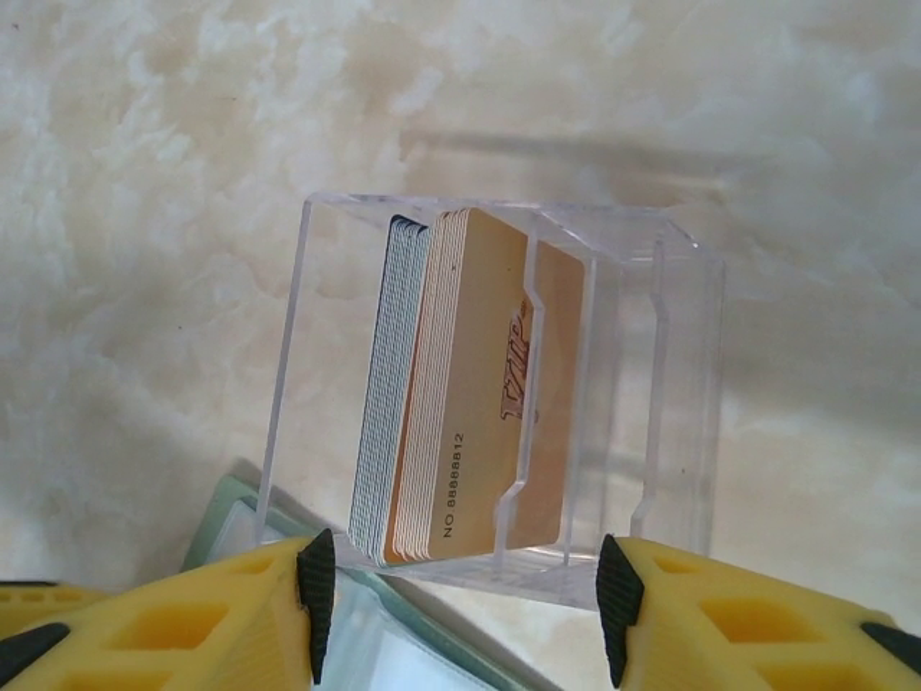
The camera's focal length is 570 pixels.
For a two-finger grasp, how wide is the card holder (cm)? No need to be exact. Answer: Best guess: 17 centimetres.
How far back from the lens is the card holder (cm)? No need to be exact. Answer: The card holder sits about 19 centimetres away.
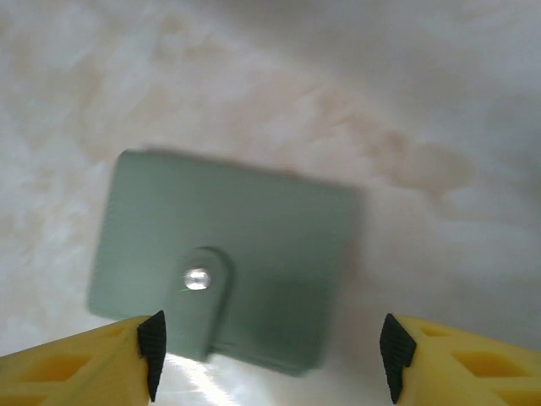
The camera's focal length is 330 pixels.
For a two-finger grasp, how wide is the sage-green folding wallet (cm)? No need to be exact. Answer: Best guess: 11 centimetres.
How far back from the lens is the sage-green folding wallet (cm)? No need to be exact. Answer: The sage-green folding wallet sits about 14 centimetres away.
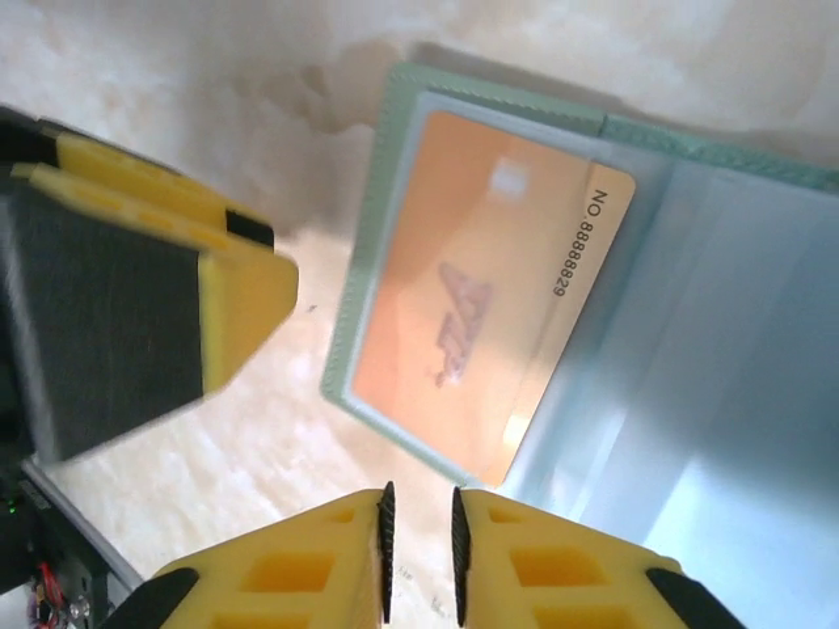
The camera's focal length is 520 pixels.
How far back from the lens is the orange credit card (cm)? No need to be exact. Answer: The orange credit card sits about 13 centimetres away.
